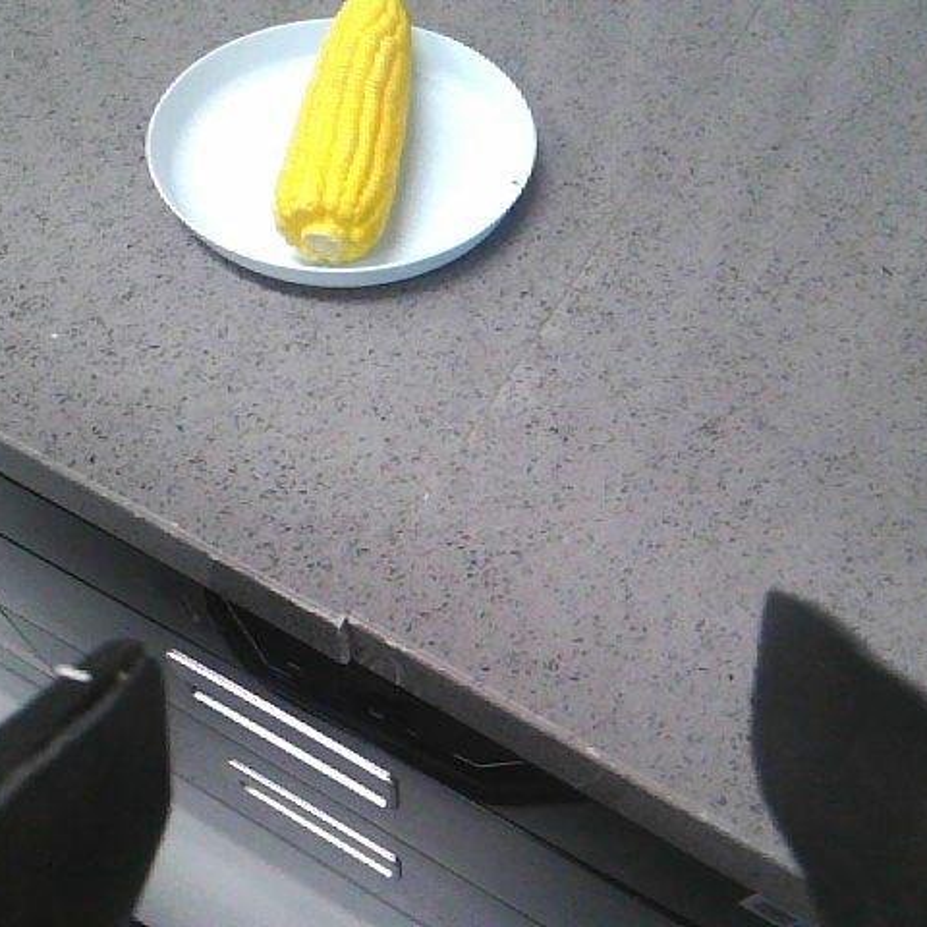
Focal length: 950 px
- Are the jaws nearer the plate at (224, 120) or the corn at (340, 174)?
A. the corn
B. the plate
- A
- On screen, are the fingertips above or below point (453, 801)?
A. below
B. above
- B
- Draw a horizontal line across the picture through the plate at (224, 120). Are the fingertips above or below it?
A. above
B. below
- B
